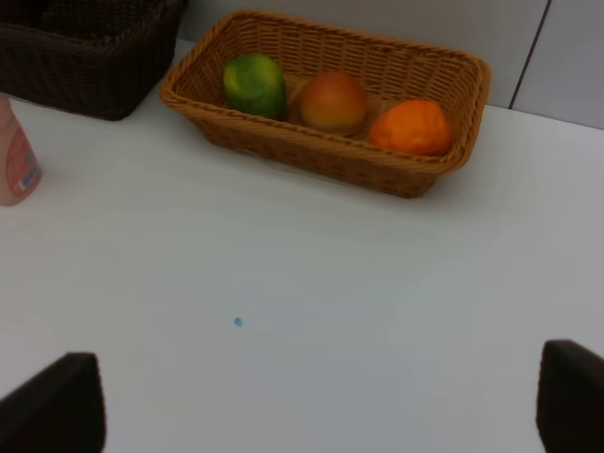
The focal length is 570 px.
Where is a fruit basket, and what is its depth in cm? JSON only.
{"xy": [397, 71], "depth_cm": 59.1}
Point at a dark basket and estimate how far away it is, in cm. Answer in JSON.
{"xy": [87, 57], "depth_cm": 50.7}
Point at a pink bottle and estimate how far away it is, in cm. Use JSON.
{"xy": [20, 169], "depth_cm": 48.9}
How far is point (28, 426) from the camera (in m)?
0.091
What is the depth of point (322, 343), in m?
0.428
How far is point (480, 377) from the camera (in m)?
0.417
